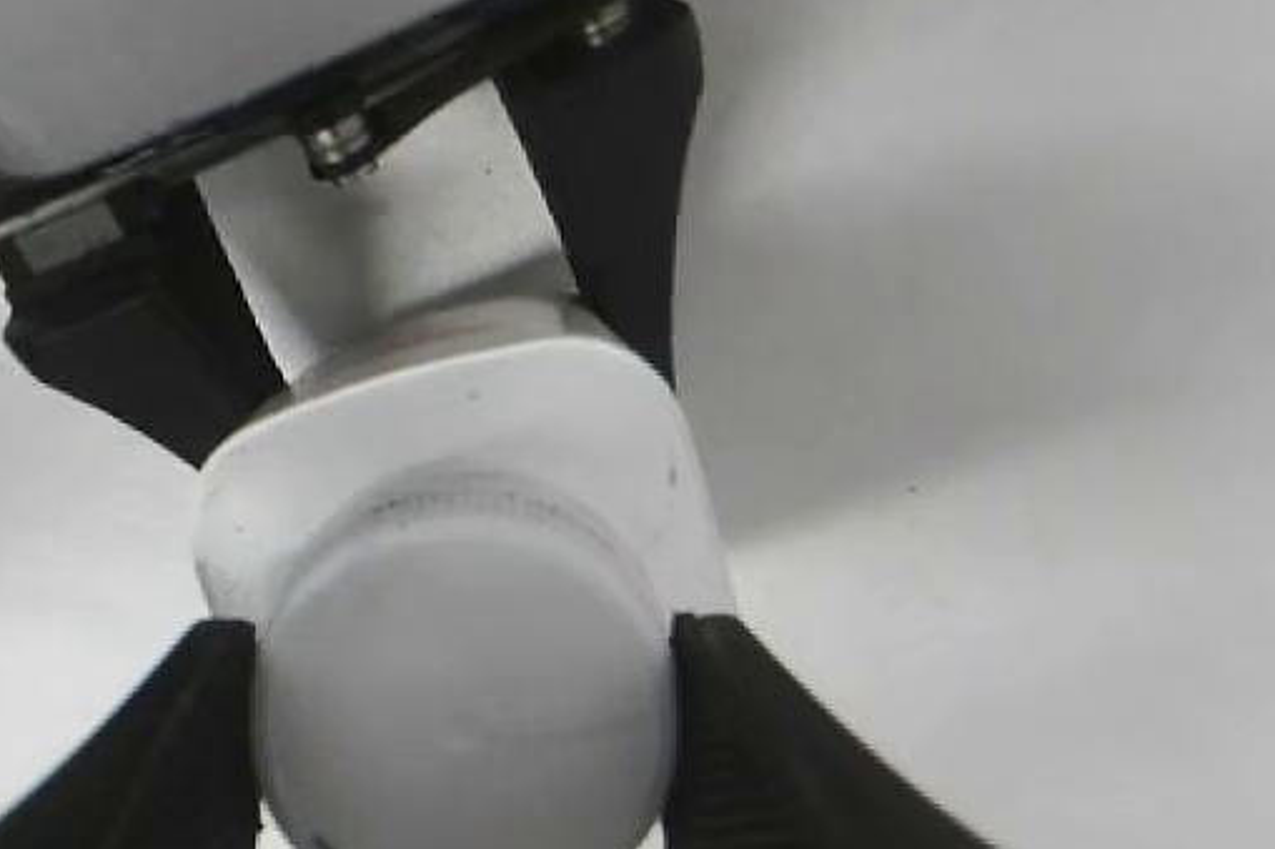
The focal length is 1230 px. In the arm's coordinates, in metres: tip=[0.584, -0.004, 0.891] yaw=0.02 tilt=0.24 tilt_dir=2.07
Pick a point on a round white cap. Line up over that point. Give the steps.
Round white cap: pixel (462, 707)
Going straight down, the gripper lands at: (467, 708)
Error right in the image ≈ 0.001 m
Error up in the image ≈ 0.007 m
Image right, in the arm's axes = (cos(yaw), sin(yaw)) = (cos(0.02), sin(0.02)) = (1.000, 0.020)
Image up, in the arm's axes = (-sin(yaw), cos(yaw)) = (-0.020, 1.000)
Move = error right * image right + error up * image up = 0.001 * (1.000, 0.020) + 0.007 * (-0.020, 1.000) = (0.001, 0.007) m
New position = tip + move = (0.584, -0.004) + (0.001, 0.007) = (0.585, 0.003) m
Length of the move = sqrt(0.001^2 + 0.007^2) = 0.007 m
Lined up already (within 0.02 m)? 0.007 < 0.02, so yes
